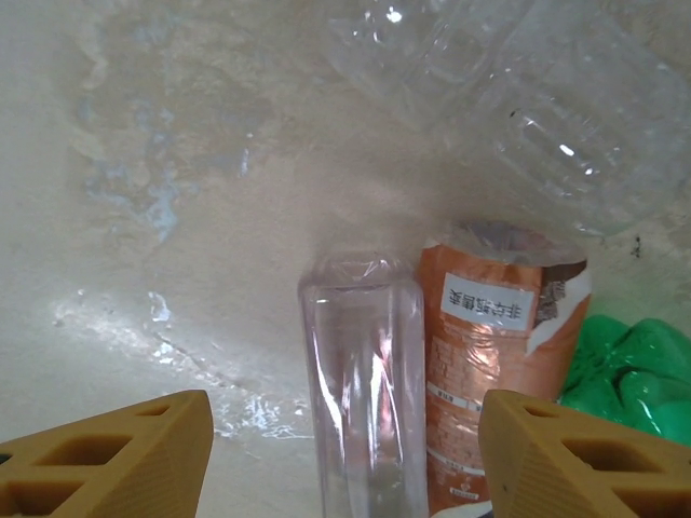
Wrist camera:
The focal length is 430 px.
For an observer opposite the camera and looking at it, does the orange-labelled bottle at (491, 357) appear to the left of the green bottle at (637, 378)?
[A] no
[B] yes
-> A
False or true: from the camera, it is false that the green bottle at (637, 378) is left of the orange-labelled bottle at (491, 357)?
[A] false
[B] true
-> B
